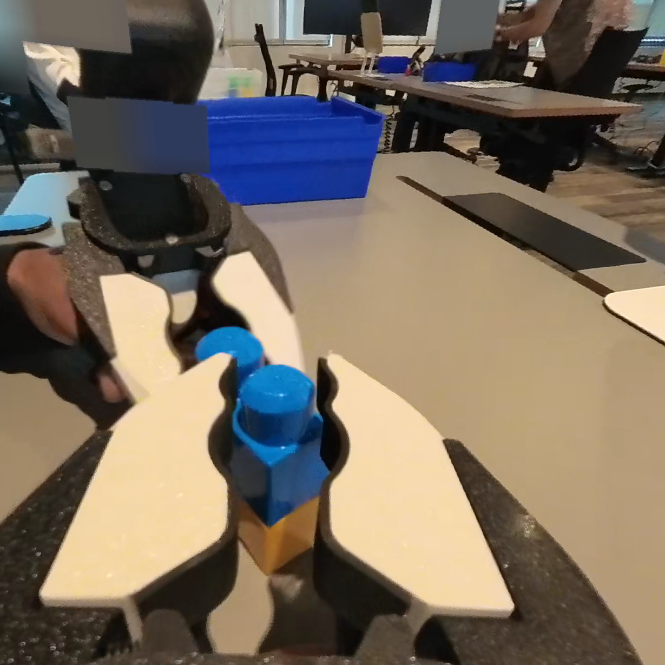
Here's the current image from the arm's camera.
State how much farther from the camera the surface at (555,19) is than the surface at (235,461).
Answer:
265.6 centimeters
Roughly how far is the surface at (425,610) from the surface at (110,347) in the actual scene?
Answer:
15.6 centimeters
Guess how far the surface at (425,610) is from the lens.
Answer:
5.9 centimeters
